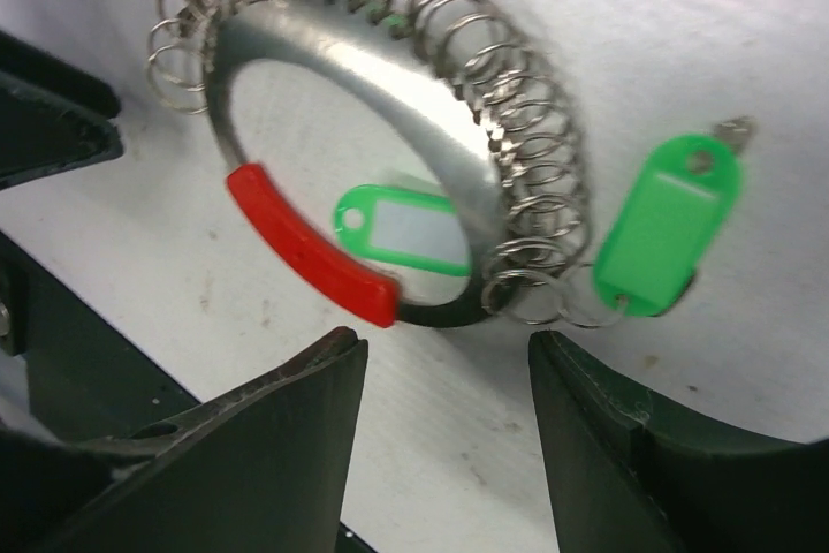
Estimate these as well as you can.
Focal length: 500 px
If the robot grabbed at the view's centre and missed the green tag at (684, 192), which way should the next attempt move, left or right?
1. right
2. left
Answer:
1. right
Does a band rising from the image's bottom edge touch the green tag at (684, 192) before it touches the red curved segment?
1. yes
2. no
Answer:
2. no
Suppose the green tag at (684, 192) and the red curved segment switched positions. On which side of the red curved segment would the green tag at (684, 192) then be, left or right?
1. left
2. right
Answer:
1. left
